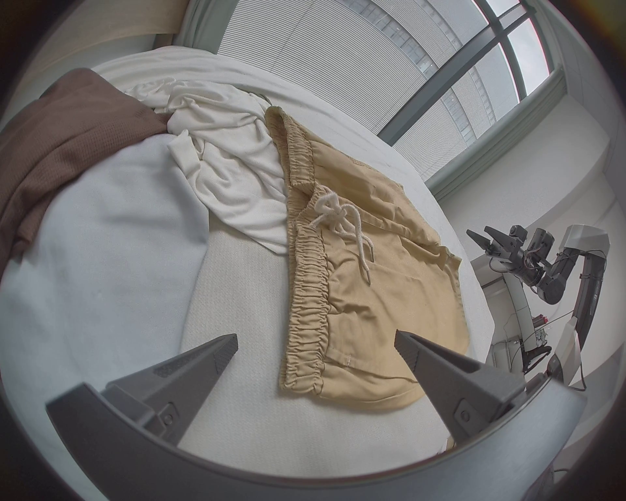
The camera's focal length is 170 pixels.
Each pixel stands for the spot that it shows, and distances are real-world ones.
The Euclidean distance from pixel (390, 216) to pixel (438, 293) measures 21 centimetres.
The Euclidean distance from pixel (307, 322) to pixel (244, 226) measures 9 centimetres.
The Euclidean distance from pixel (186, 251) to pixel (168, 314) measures 4 centimetres.
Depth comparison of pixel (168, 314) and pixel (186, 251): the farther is pixel (186, 251).
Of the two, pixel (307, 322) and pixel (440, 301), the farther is pixel (440, 301).
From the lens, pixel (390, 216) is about 26 centimetres away.
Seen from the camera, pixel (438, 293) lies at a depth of 30 centimetres.
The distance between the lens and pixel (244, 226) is 14 centimetres.
